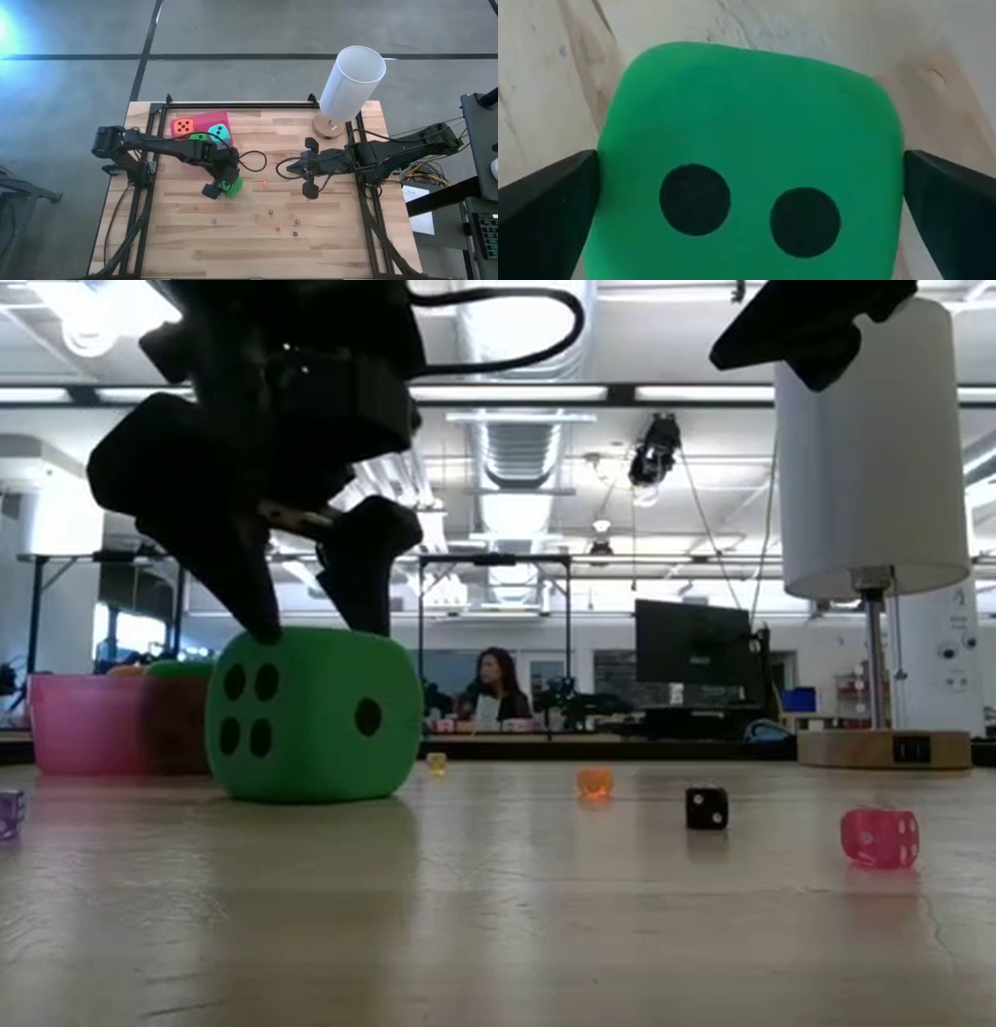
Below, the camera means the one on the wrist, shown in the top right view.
### How far left/right, up/down and in/out from the fingertips is the die at 750,181 in centimetres?
Move the gripper 0.1 cm left, 0.1 cm down and 0.7 cm back.

